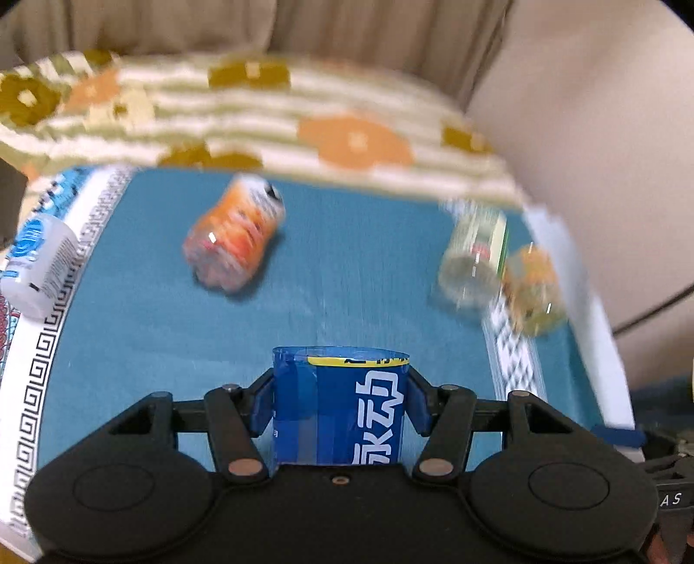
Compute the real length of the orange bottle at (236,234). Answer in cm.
10.0
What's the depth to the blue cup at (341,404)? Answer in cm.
11.7
